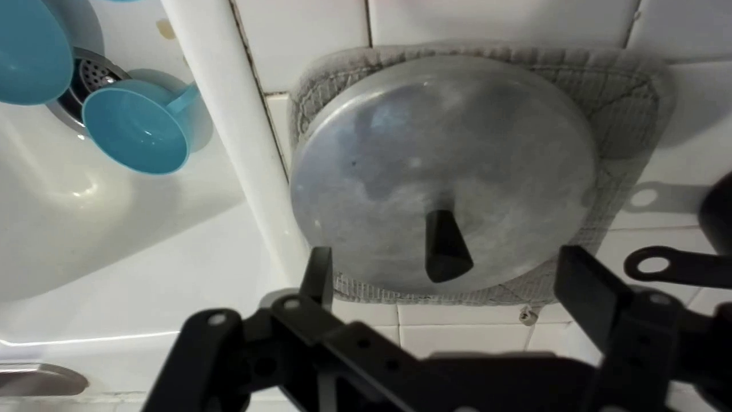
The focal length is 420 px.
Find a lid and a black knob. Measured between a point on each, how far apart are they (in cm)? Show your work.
Lid: at (443, 181), depth ≈ 19.5 cm
Black knob: at (448, 261), depth ≈ 18.6 cm
Offset in the image plane ≈ 3.6 cm
Depth offset = 19.5 − 18.6 = 0.9 cm
Straight-line distance = √(offset in the image plane² + depth offset²) = √(3.6² + 0.9²) = 3.7 cm
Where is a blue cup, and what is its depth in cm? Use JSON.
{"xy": [138, 118], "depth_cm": 42.0}
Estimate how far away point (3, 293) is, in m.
0.44
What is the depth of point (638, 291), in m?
0.12
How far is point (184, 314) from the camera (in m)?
0.41
